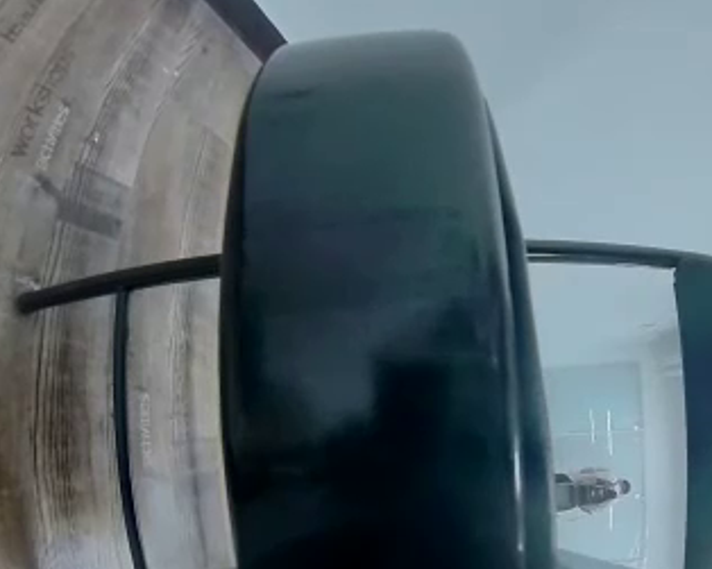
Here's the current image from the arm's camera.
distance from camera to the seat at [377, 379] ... 66 mm
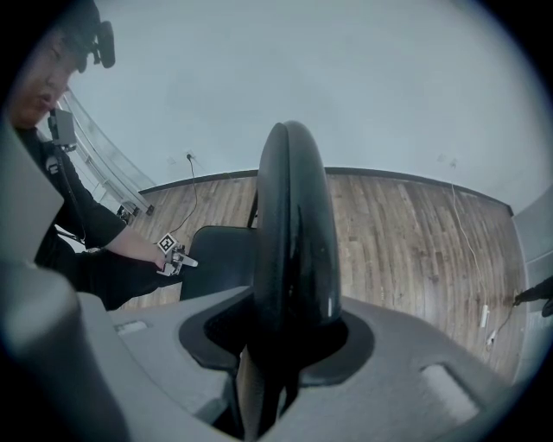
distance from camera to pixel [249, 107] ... 647 mm
